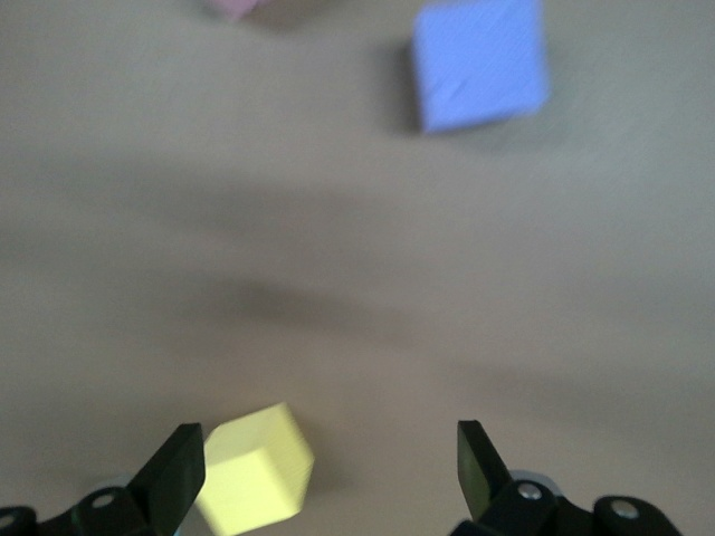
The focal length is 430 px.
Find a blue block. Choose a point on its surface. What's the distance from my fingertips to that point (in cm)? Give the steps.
Where the fingertips would meet: pixel (331, 427), depth ≈ 16.4 cm
Blue block: pixel (477, 49), depth ≈ 22.2 cm
Forward = object depth − fingertip depth = 22.2 − 16.4 = 5.8 cm
Right of the fingertips ≈ 7.2 cm
Down from the fingertips ≈ -17.4 cm
Total distance = √(forward² + right² + down²) = √(5.8² + 7.2² + (-17.4)²) = 19.7 cm
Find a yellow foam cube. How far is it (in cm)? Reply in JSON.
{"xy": [259, 457], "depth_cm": 29.7}
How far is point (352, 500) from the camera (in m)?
0.369
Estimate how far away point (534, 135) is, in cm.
28.6
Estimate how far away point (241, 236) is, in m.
0.321
